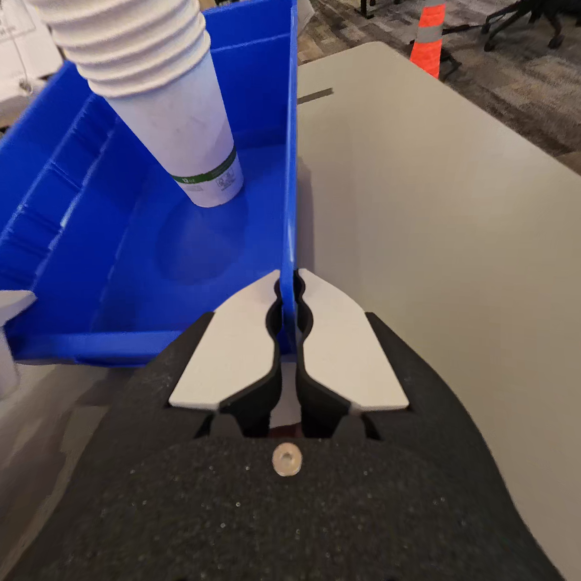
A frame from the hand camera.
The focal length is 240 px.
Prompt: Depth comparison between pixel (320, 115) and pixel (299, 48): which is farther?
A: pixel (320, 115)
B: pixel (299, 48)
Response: B

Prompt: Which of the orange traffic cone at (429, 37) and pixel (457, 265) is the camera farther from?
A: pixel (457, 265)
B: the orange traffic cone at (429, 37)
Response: B

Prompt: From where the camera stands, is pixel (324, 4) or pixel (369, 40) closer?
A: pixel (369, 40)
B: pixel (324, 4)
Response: A

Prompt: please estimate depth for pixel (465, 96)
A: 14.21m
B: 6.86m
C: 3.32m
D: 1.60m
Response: D

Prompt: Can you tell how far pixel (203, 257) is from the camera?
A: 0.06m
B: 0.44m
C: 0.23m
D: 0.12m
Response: C

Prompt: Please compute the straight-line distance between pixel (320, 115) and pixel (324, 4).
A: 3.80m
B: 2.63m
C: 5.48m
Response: C

